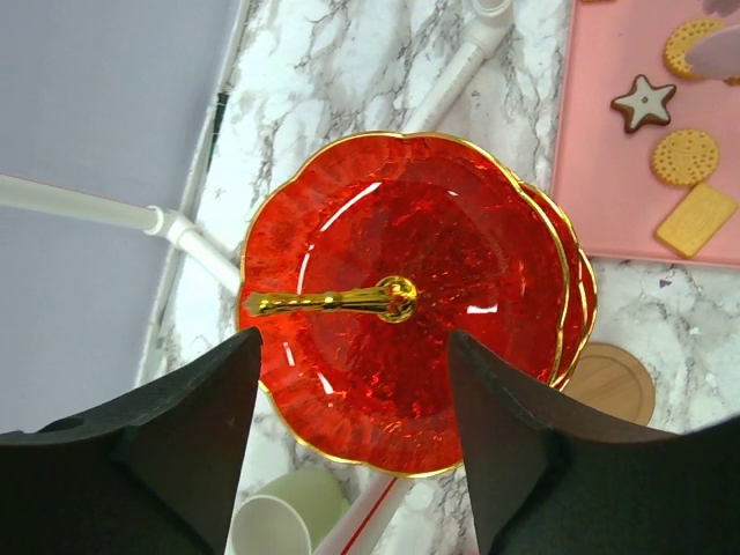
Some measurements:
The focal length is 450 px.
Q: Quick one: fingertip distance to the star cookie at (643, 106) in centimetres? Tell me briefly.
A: About 38 cm straight-line.
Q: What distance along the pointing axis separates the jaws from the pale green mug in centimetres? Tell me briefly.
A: 3 cm ahead.
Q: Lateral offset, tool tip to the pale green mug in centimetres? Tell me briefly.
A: Around 6 cm left.
